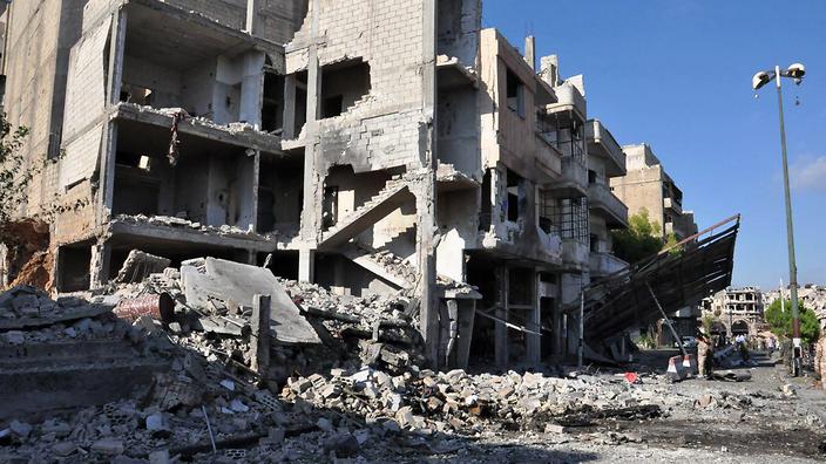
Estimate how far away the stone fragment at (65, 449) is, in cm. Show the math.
Opposite edges: (52, 448), (76, 448)
Physical size ≈ 28.8 cm
Size in the image = 76 − 52 = 24 px
Focal length ≈ 660 px
Distance = focal length × physical size ÷ size in the image = 660 × 28.8 ÷ 24 = 792.0 cm
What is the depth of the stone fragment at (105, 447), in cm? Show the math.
Opposite edges: (90, 446), (124, 446)
Physical size ≈ 40.3 cm
Size in the image = 124 − 90 = 34 px
Distance = focal length × physical size ÷ size in the image = 660 × 40.3 ÷ 34 = 782.3 cm
